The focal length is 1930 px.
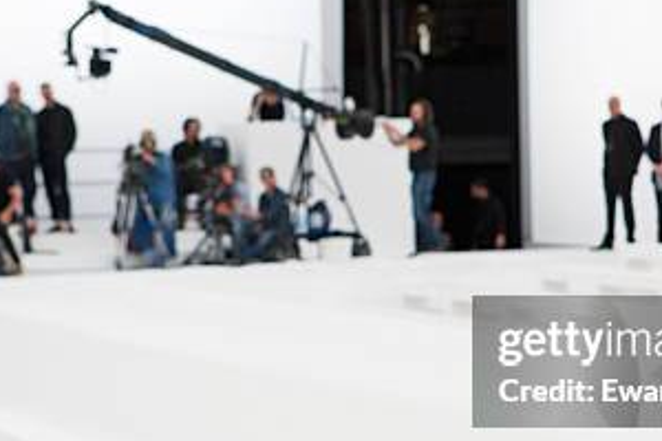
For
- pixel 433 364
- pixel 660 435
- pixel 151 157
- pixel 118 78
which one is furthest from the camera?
pixel 118 78

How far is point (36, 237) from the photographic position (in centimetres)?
1899

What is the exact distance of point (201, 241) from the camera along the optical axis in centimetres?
1664

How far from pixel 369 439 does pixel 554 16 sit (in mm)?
15391

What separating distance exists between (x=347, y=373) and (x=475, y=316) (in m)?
4.25

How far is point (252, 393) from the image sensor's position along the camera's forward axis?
8.55 metres

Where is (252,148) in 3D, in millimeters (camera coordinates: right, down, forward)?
(-714, -654, 17552)

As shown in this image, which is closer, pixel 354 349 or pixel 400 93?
pixel 354 349

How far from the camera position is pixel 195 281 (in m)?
14.6

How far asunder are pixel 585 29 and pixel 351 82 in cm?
280

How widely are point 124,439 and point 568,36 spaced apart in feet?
45.7

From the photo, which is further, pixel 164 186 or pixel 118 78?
pixel 118 78

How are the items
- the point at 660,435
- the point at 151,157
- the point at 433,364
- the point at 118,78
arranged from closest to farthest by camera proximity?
the point at 660,435 < the point at 433,364 < the point at 151,157 < the point at 118,78

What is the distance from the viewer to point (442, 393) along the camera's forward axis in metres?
7.75

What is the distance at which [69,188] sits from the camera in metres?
21.1

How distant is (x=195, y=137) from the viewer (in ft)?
57.7

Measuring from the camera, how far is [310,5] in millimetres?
22196

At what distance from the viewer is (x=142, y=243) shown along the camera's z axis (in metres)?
17.0

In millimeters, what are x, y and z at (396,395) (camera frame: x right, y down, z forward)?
(258, 695, 7626)

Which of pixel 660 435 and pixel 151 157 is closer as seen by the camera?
pixel 660 435

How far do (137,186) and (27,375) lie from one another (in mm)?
6293

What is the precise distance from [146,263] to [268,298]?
13.4ft

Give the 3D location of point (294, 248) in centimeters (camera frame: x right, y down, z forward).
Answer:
(-31, 23, 1640)
